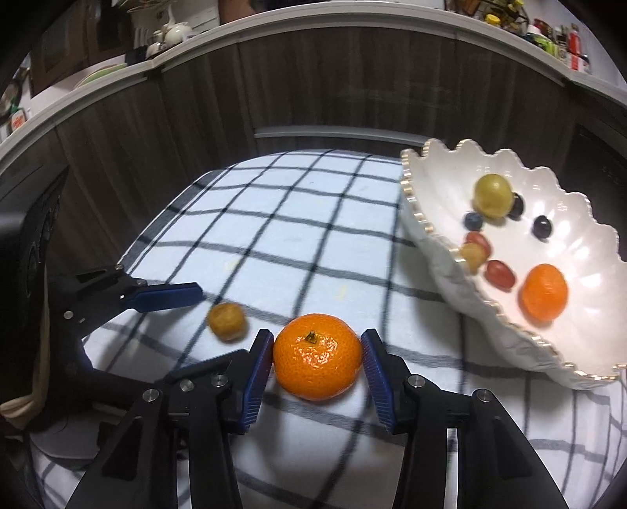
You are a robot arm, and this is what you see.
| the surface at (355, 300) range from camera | 16.9cm |
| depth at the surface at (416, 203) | 13.2cm |
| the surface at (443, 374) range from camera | 12.7cm |
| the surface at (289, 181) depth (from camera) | 28.3cm |
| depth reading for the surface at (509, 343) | 8.5cm |
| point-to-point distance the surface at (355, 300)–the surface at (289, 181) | 18.4cm |
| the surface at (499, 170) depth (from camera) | 21.4cm |
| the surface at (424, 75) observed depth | 41.6cm |
